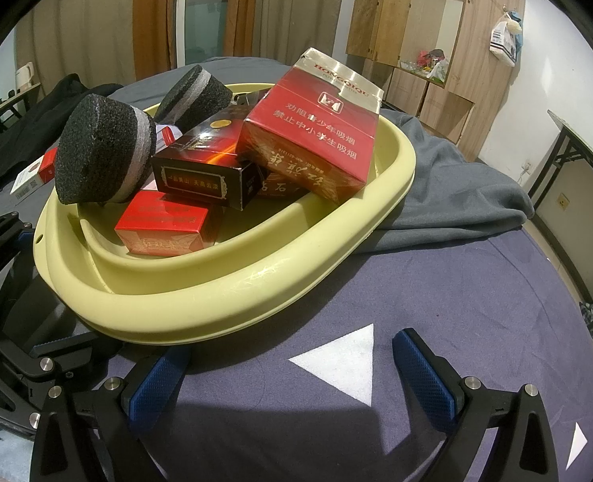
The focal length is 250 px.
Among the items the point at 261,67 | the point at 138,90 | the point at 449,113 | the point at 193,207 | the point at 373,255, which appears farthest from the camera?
the point at 449,113

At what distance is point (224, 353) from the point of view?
9.5 centimetres

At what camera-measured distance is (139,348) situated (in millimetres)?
87

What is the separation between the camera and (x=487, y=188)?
189 mm

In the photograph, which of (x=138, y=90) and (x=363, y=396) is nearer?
(x=363, y=396)

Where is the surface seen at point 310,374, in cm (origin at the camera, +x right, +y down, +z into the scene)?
(0.6, 5.5, 9.1)

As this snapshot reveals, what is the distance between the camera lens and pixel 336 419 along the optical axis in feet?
0.257

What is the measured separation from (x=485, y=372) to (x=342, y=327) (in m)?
0.085

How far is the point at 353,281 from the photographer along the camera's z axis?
12.4 centimetres

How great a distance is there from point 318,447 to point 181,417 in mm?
58

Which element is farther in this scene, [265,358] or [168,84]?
[168,84]

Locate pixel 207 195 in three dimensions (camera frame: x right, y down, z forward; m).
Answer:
(-0.037, -0.020, 0.098)

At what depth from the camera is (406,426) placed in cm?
7.3

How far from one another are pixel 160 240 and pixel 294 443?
0.101 meters

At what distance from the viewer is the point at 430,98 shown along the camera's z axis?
4.275 feet

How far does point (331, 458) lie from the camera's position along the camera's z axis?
66 mm

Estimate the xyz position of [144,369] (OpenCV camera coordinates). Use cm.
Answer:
(-5.1, 4.2, 6.2)

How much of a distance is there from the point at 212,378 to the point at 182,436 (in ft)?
0.101

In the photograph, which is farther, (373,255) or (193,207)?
(373,255)

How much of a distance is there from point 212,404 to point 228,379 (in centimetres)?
1.3

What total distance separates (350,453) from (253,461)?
0.126 ft

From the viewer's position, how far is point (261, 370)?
9.2 cm

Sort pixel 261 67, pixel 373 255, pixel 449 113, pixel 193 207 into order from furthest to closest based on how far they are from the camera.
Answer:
pixel 449 113 > pixel 261 67 > pixel 373 255 > pixel 193 207
